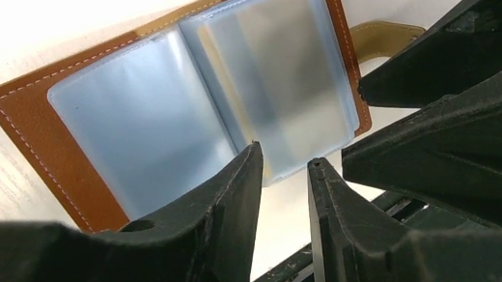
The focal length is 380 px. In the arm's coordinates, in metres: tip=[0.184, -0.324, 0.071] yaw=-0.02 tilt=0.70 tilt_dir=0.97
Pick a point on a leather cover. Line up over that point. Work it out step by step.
Leather cover: pixel (18, 103)
Where the gripper would land: (246, 131)
Error right in the picture ≈ -0.093 m
Error up in the picture ≈ 0.022 m
Picture right, in the arm's axes = (cos(yaw), sin(yaw)) = (cos(-0.02), sin(-0.02)) = (1.000, -0.020)
Picture up, in the arm's axes = (-sin(yaw), cos(yaw)) = (0.020, 1.000)
Move = error right * picture right + error up * picture up = -0.093 * (1.000, -0.020) + 0.022 * (0.020, 1.000) = (-0.093, 0.024) m
Goal = tip + move = (0.184, -0.324) + (-0.093, 0.024) = (0.091, -0.300) m
Length of the move = sqrt((-0.093)^2 + 0.024^2) = 0.096 m
Already lined up (within 0.02 m)? 0.096 >= 0.02, so no
